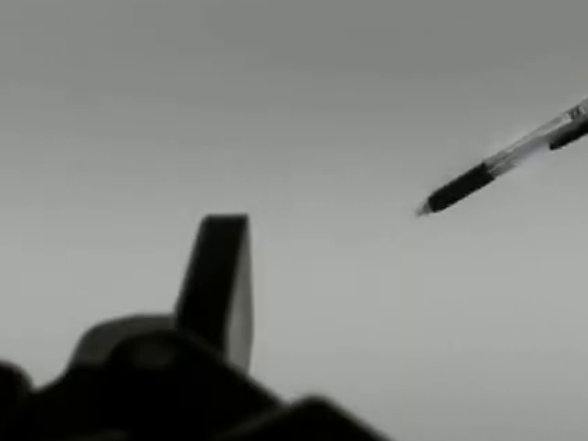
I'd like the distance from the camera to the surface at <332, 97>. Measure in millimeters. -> 550 millimeters
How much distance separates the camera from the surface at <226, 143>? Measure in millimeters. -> 578 millimeters
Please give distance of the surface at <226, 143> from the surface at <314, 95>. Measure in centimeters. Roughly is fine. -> 6 centimeters
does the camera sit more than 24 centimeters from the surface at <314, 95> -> yes
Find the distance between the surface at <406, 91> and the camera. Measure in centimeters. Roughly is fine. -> 54 centimeters
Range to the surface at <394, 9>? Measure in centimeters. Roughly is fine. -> 51 centimeters
